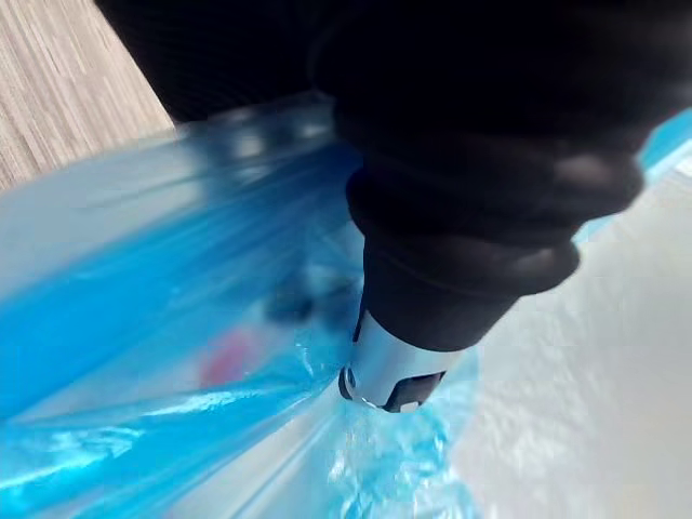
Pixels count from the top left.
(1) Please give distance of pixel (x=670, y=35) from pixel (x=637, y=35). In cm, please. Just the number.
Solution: 1.3
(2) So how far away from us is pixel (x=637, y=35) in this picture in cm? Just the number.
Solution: 11.8
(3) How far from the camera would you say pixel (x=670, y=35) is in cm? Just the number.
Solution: 11.6
